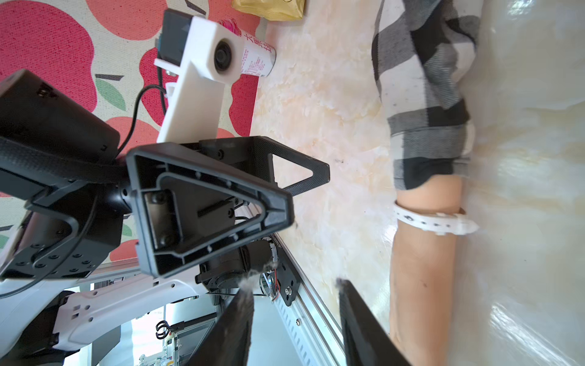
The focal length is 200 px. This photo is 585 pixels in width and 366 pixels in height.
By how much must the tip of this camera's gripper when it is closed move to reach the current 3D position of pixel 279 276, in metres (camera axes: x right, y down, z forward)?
(-0.025, 0.124, 0.304)

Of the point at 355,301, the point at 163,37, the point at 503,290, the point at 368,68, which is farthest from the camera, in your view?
the point at 368,68

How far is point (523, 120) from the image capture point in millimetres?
145

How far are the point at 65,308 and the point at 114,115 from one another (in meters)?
0.362

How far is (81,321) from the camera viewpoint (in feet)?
0.911

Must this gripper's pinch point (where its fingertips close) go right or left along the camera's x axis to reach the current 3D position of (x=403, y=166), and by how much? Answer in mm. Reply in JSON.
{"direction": "right", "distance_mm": 89}

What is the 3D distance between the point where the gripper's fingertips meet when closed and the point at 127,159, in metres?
0.096

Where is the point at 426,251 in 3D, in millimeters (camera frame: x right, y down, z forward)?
(107, 53, 163)

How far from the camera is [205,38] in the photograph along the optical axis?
0.117 m

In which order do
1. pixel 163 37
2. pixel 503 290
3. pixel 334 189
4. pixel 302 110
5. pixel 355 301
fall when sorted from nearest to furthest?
pixel 355 301, pixel 163 37, pixel 503 290, pixel 334 189, pixel 302 110

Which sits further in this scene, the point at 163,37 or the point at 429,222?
the point at 429,222

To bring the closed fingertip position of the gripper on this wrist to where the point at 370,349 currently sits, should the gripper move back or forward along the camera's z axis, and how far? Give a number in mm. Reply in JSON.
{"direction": "back", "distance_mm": 34}

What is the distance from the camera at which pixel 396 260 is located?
18.2 cm

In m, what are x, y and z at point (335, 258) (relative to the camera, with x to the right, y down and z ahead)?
(0.063, 0.103, 0.291)

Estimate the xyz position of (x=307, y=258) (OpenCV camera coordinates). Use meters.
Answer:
(0.027, 0.121, 0.343)

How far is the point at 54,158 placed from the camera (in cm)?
11.6

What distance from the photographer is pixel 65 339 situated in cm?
27.0

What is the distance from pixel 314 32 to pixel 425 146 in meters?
0.276

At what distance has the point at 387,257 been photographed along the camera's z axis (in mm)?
226

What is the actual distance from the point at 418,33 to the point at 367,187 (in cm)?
14.7

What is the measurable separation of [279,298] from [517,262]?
1.218ft

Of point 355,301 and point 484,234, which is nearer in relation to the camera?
point 355,301

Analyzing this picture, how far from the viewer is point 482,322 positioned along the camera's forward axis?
162 millimetres

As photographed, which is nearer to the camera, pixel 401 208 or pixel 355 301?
pixel 355 301

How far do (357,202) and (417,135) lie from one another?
0.400 feet

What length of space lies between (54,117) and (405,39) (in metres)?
0.231

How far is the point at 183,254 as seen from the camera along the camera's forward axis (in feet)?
0.335
